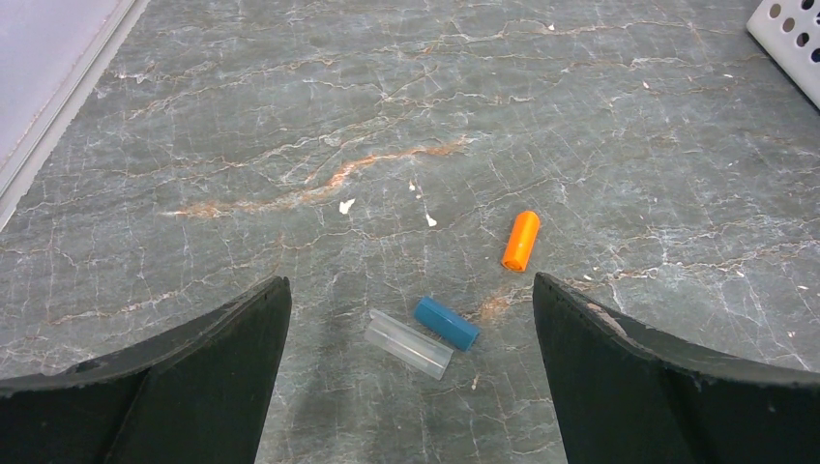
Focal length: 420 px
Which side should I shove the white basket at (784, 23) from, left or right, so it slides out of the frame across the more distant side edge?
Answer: right
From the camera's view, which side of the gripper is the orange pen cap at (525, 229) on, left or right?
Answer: right
